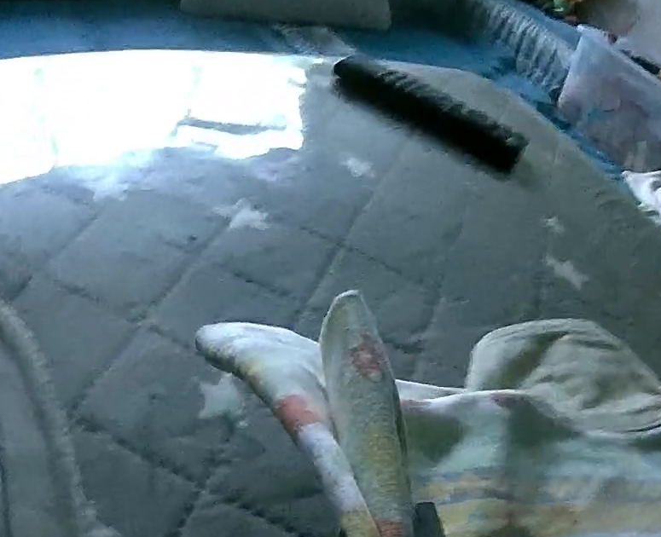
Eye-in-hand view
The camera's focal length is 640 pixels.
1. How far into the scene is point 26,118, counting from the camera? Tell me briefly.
Estimated at 36 cm.
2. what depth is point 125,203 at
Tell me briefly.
32 cm.
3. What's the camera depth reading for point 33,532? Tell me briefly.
Maybe 18 cm.
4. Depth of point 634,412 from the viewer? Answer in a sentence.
Point 634,412 sits about 25 cm away.
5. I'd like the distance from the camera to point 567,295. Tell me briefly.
About 36 cm.
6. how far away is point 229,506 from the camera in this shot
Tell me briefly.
20 cm.
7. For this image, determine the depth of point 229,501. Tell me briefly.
Depth: 20 cm.
